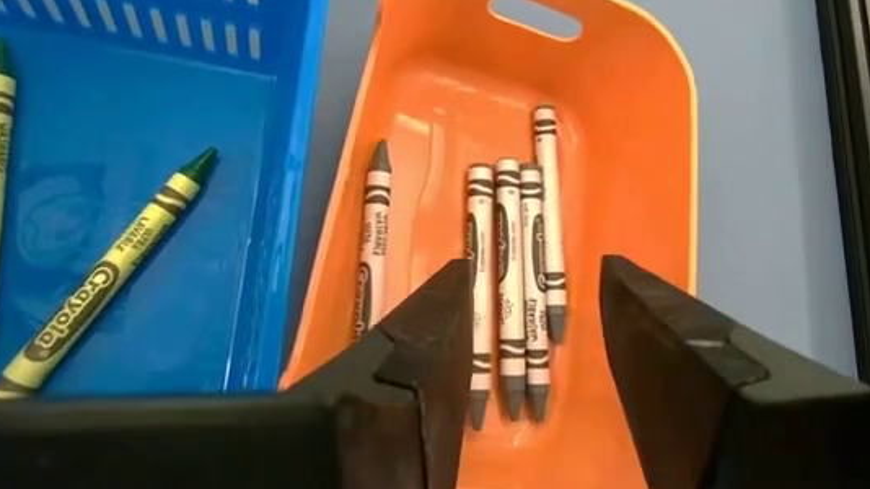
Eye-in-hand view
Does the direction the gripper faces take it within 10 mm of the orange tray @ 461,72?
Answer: No.
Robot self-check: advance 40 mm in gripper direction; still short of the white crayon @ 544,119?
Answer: Yes.
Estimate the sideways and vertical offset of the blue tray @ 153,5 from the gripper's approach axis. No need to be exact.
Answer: Left 110 mm / up 55 mm.
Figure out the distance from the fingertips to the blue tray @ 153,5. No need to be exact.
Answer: 142 mm.
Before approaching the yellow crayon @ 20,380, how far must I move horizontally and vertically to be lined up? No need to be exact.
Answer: Left 128 mm / down 34 mm.
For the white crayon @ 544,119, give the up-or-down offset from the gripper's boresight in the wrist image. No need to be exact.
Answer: Up 12 mm.
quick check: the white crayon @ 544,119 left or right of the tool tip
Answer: Right.
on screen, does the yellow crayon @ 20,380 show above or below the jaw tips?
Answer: Below.
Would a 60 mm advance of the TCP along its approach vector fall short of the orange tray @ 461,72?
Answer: Yes.
